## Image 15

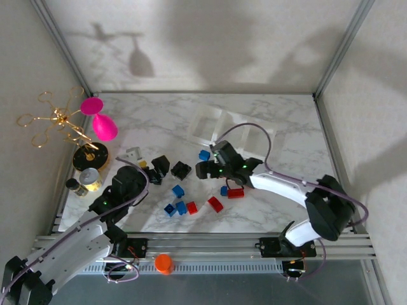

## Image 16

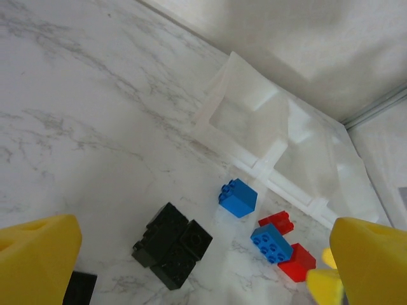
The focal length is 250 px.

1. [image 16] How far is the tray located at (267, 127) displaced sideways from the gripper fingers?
Right: 3.9 inches
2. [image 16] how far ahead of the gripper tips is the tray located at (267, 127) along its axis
11.9 inches
